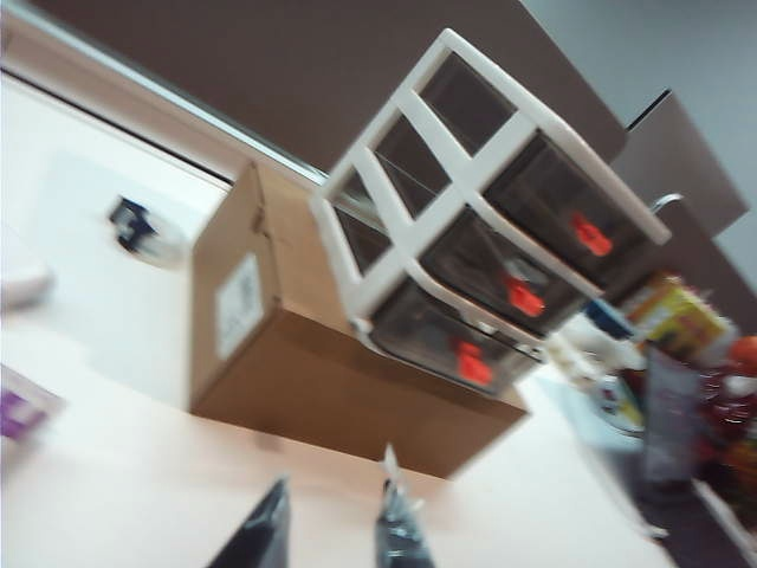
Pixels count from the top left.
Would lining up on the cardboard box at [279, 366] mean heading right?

no

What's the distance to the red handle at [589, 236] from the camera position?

31.4 centimetres

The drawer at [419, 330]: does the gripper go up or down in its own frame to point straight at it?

down

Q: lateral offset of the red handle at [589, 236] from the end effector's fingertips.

12.4 centimetres right

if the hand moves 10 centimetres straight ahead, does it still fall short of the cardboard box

yes

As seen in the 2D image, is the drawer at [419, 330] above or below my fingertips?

above

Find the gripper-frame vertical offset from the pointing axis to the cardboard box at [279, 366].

10.6 centimetres down

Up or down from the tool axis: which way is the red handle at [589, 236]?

down

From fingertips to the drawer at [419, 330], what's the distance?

21.8 centimetres

